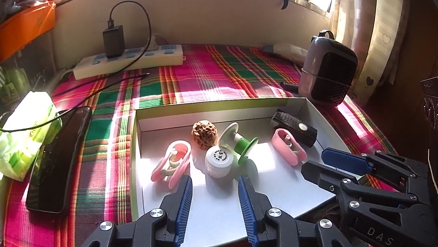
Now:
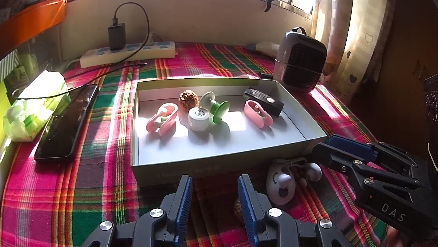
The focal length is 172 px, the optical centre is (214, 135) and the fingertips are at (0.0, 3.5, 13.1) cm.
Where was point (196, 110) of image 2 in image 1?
[216, 151]
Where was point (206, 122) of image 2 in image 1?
[230, 166]
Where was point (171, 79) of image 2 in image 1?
[181, 103]
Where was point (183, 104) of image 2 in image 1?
[197, 140]
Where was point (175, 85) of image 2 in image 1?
[186, 110]
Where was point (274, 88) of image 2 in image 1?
[303, 107]
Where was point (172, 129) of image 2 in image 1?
[185, 176]
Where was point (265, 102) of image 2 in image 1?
[297, 130]
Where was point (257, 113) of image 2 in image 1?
[288, 146]
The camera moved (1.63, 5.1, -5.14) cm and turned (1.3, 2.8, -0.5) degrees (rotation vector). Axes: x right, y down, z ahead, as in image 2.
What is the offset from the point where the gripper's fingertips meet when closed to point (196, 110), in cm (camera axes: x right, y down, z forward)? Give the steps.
Match in image 1: (216, 151)
Lens distortion: small
Corrected for the turn = (216, 151) rotated by (-1.3, -2.8, 0.5) degrees = (207, 155)
Shift in y = 155 - 110 = 45 px
Pixels from centre = 155 - 135 = 20 px
Depth = (focal length × move down - pixels from centre × move ahead) / shift = (172 × 5.1 - 20 × (-5.14)) / 45 = (877.2 - (-102.8)) / 45 = 980 / 45 = 21.8 cm
Right of the camera = (x - centre x) × depth / focal length = (196 - 214) × 21.8 / 172 = -2.3 cm
Down from the camera = (y - centre y) × depth / focal length = (110 - 135) × 21.8 / 172 = -3.2 cm
Offset = (right, down, depth) - fingertips = (-2.3, -3.2, 21.8) - (0.0, 3.5, 13.1) = (-2.3, -6.7, 8.7) cm
If I closed now, would that point be between the fingertips? no
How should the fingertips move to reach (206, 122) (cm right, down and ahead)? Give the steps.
Match in image 1: (230, 166)
Lens distortion: small
Corrected for the turn = (230, 166) rotated by (-1.3, -2.8, 0.5) degrees = (221, 170)
Shift in y = 170 - 122 = 48 px
Pixels from centre = 170 - 135 = 35 px
Depth = (focal length × move down - pixels from centre × move ahead) / shift = (172 × 5.1 - 35 × (-5.14)) / 48 = (877.2 - (-179.9)) / 48 = 1057.1 / 48 = 22.0 cm
Right of the camera = (x - centre x) × depth / focal length = (206 - 214) × 22.0 / 172 = -1.0 cm
Down from the camera = (y - centre y) × depth / focal length = (122 - 135) × 22.0 / 172 = -1.7 cm
Offset = (right, down, depth) - fingertips = (-1.0, -1.7, 22.0) - (0.0, 3.5, 13.1) = (-1.0, -5.2, 8.9) cm
If I closed now, would that point be between the fingertips? no
